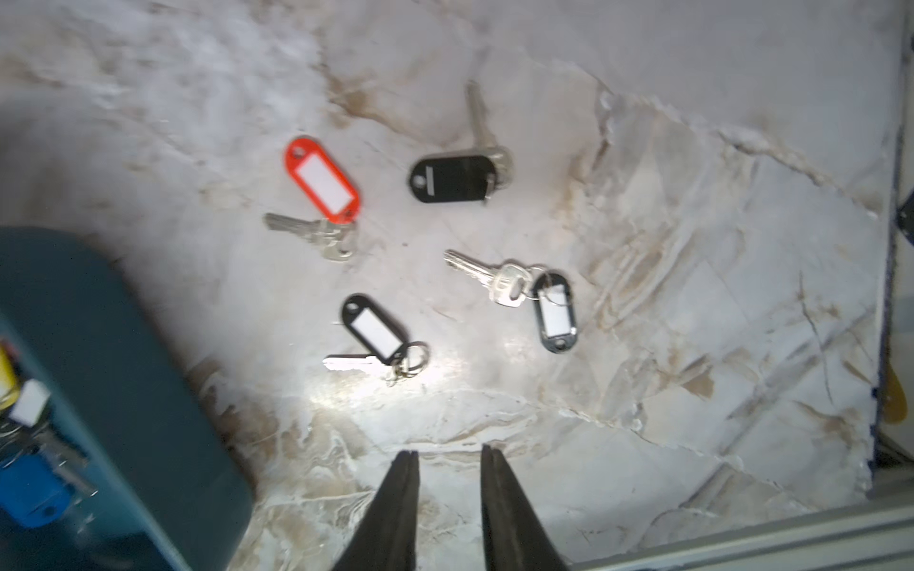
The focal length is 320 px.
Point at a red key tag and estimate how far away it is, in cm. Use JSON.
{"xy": [312, 169], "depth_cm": 17.5}
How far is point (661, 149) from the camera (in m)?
0.174
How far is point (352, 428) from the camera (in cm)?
21.8
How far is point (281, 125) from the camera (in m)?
0.172
